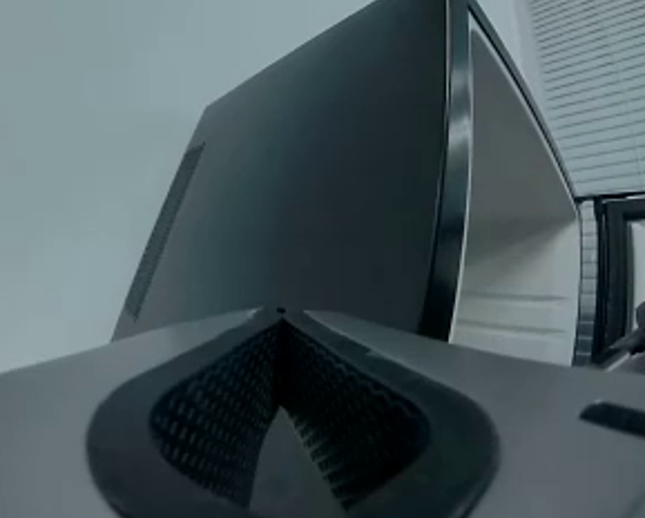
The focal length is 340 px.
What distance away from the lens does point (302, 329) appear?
10.7 cm

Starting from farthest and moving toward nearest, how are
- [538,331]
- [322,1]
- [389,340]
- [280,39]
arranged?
1. [322,1]
2. [280,39]
3. [538,331]
4. [389,340]

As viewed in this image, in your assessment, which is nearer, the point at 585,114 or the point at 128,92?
the point at 128,92

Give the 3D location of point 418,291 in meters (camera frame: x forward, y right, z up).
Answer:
(0.122, 0.033, -0.012)

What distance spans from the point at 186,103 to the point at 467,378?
0.431 metres

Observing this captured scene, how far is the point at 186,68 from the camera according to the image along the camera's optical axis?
1.229 ft

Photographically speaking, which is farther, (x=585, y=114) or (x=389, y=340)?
(x=585, y=114)

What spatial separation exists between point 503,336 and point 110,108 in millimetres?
575

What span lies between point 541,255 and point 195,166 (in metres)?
0.450

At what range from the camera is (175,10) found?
13.76 inches

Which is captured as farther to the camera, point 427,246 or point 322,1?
point 322,1

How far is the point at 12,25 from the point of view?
223 mm

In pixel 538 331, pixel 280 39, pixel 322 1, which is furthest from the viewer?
pixel 322 1

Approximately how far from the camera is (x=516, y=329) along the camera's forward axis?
43.9cm

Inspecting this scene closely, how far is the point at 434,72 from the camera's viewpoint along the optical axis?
0.452ft

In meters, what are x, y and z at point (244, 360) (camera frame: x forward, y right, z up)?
(0.096, -0.021, -0.029)

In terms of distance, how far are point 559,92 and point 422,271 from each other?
671mm

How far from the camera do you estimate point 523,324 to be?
1.423ft

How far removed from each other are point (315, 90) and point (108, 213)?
0.284 meters

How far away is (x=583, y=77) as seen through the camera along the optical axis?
1.673ft

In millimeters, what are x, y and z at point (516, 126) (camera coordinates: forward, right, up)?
(247, 163, 98)

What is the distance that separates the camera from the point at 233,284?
8.13 inches

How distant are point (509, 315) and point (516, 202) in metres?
0.157
